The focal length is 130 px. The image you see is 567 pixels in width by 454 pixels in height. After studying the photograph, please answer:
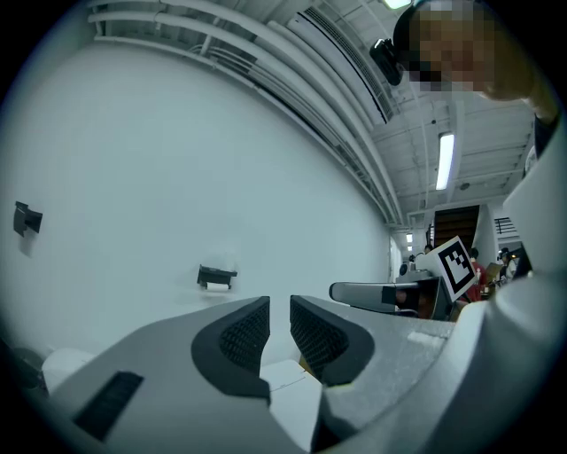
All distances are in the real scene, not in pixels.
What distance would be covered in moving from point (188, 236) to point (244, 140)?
73.2cm

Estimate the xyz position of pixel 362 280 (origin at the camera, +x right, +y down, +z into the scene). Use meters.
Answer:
(1.260, 0.866, 1.866)

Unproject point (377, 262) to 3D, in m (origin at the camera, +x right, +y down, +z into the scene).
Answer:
(2.064, 0.802, 2.528)

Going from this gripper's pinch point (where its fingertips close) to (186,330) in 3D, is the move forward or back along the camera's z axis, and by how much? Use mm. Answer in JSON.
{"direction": "back", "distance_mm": 59}

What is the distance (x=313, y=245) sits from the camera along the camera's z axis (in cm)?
115.3

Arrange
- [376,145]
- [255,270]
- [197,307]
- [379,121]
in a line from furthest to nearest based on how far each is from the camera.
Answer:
[376,145] > [379,121] > [255,270] > [197,307]

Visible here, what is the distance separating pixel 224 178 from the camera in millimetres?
727

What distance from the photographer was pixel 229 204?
2.407 feet

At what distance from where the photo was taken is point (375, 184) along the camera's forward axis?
201.9 cm

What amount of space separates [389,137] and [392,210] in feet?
5.594

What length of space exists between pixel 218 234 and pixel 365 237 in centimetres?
225.5

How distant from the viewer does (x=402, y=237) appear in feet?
13.786

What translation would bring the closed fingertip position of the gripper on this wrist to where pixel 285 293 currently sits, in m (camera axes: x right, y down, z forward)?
(0.006, 0.434, 0.793)

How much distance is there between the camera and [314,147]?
1.394m

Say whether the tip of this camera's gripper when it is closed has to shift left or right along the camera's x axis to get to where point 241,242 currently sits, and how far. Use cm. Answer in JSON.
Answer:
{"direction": "left", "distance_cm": 25.4}

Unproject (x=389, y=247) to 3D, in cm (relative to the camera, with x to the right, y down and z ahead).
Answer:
(333.1, 67.7, 355.2)

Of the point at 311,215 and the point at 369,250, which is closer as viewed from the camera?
the point at 311,215

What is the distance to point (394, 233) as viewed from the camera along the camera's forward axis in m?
3.971

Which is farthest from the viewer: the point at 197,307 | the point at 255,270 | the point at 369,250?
the point at 369,250

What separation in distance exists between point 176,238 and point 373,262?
2957 mm

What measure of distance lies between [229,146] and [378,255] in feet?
10.920

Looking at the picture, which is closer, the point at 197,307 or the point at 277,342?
the point at 197,307

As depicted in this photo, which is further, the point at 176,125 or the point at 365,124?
the point at 365,124

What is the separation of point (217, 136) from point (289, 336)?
4.986 feet

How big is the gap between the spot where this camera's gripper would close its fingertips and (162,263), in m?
0.687

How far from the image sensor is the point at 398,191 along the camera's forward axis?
7.711 feet

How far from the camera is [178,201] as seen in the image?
558mm
